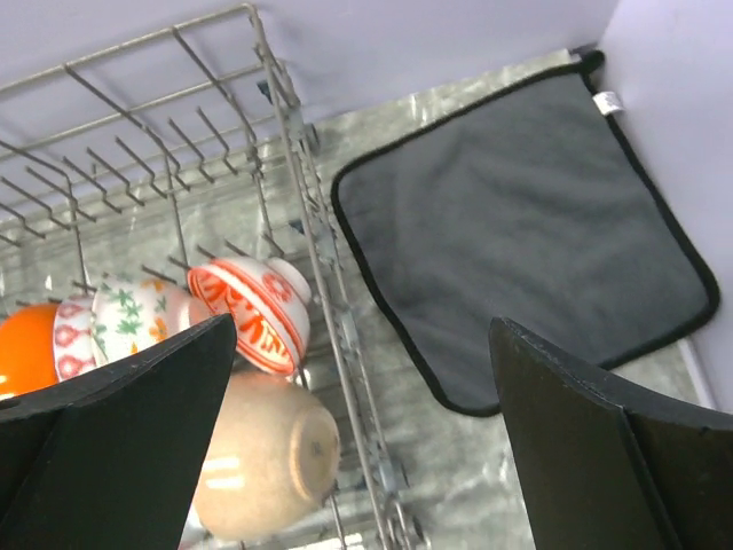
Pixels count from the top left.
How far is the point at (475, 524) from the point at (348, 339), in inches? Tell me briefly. Best guess: 8.1 in.
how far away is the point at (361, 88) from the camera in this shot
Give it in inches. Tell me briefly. 17.4 in or so.
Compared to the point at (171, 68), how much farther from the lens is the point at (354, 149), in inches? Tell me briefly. About 4.1 in.
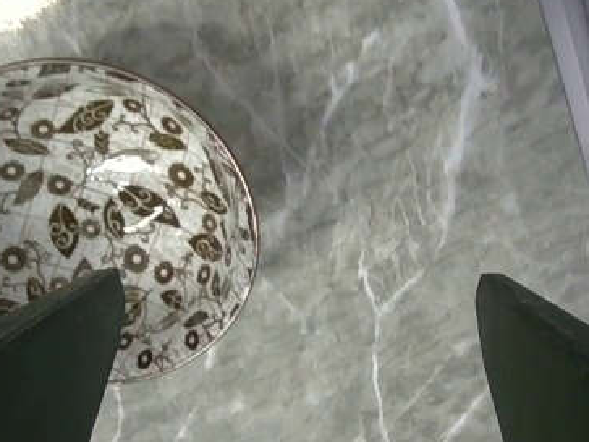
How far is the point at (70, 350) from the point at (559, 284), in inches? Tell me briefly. Best guess: 9.3 in.
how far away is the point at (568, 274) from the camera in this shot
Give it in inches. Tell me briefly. 11.4 in or so.
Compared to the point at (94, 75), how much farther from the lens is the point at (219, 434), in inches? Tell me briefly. About 4.7 in.
